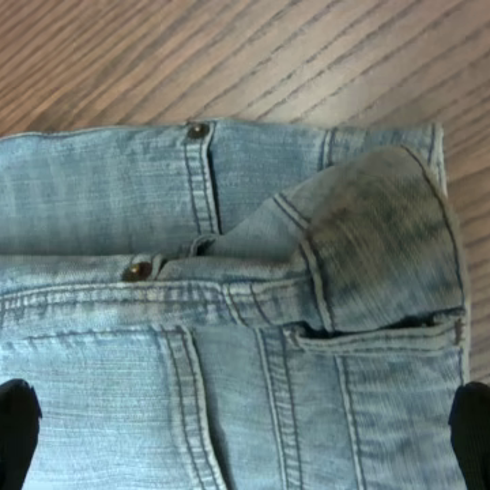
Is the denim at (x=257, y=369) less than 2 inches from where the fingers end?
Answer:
No.
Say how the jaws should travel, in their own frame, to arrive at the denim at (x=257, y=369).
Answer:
Right 0.2 inches, then down 2.3 inches, then forward 3.2 inches.
